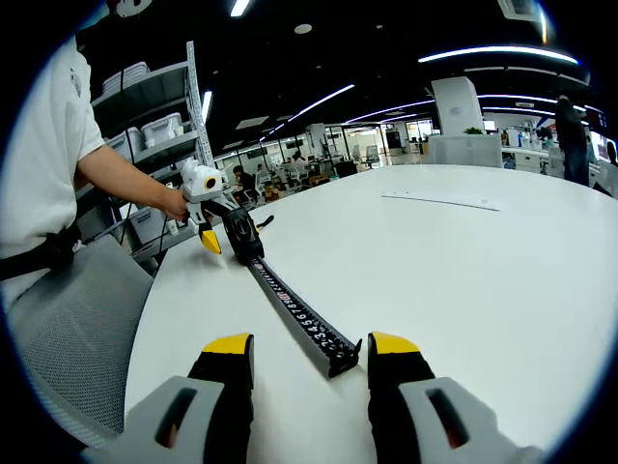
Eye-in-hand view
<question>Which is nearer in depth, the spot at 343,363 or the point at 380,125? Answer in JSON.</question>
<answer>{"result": "spot at 343,363"}</answer>
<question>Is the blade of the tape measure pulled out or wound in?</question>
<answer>Pulled out</answer>
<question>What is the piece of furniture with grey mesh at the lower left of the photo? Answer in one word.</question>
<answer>Chair</answer>
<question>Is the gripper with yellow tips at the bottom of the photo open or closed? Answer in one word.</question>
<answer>Open</answer>
